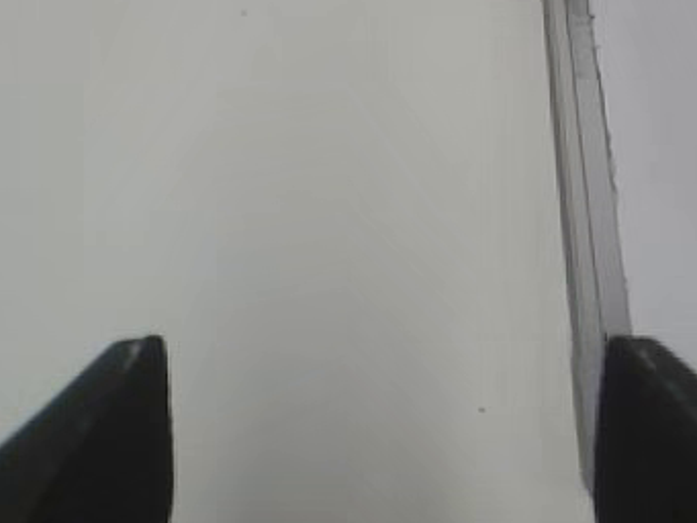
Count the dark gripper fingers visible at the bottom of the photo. There are two dark gripper fingers.
Is pixel 9,180 located more distant from the camera compared to pixel 377,372? Reply YES or NO. YES
Which object lies further away from the lens, pixel 657,209 or the point at 225,56? the point at 225,56
Taking depth into account, what's the distance between pixel 121,509 and the point at 225,56? Round it. 39 cm
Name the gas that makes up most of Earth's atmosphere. Nitrogen makes up most of Earth's atmosphere.
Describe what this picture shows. A plain, pale flat surface with a grey strip along its right side is seen between two dark gripper fingers at the lower corners.
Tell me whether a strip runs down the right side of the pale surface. Yes, a grey strip runs down the right side of the pale surface.
